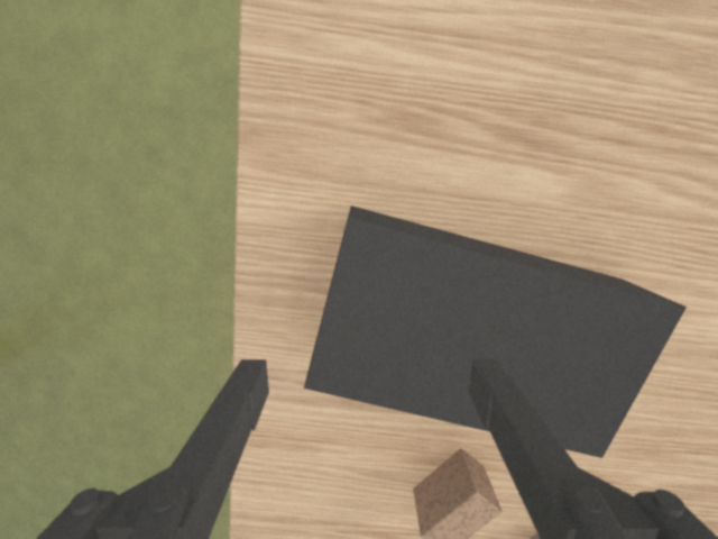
(1) Would the box at pixel column 484, row 308 be farther from the viewpoint than the spot at pixel column 383, row 166?
Solution: no
(2) Let me know the depth of the spot at pixel column 450, row 418. Roughly is fine. Use a full sentence.
Solution: Relative to the camera, the spot at pixel column 450, row 418 sits at a depth of 239 millimeters.
(3) Estimate the camera's range to the spot at pixel column 616, row 118. Roughly is fine. Use a full sentence.
Solution: The estimated depth of the spot at pixel column 616, row 118 from the camera is 241 millimeters.
